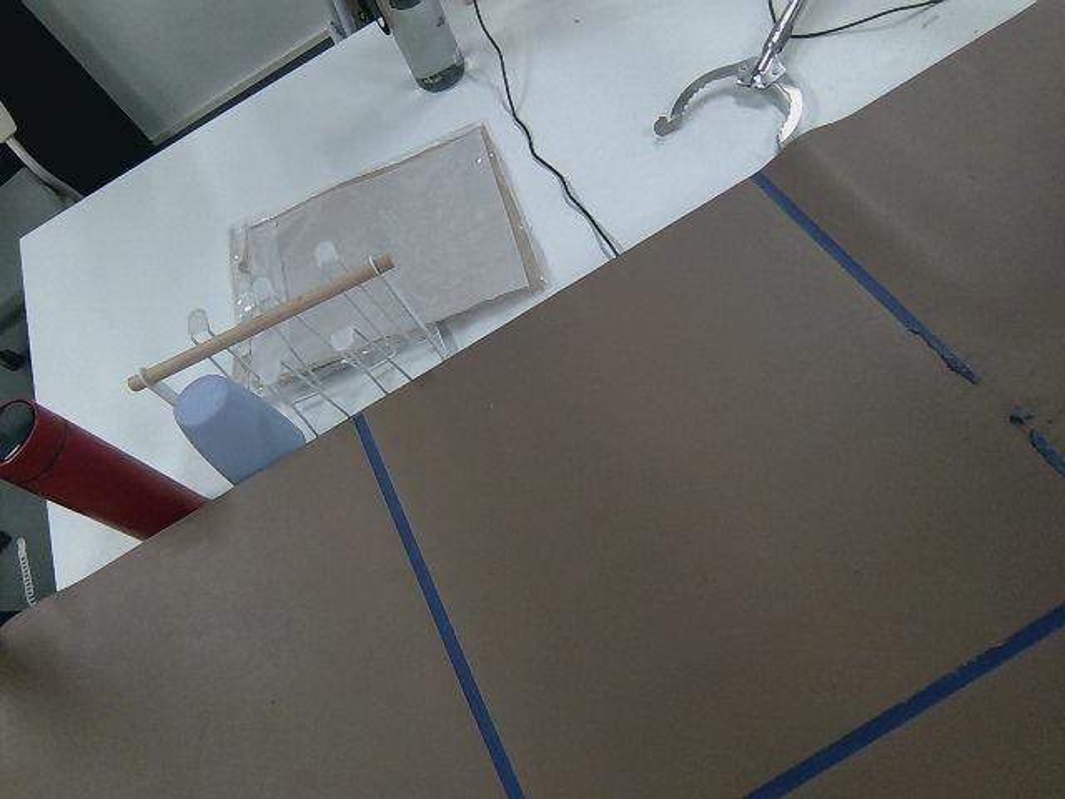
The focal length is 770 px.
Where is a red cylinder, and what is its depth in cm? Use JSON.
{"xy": [54, 458], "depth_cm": 59.6}
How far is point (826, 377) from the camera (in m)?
0.562
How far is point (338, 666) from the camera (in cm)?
56.6
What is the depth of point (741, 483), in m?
0.543
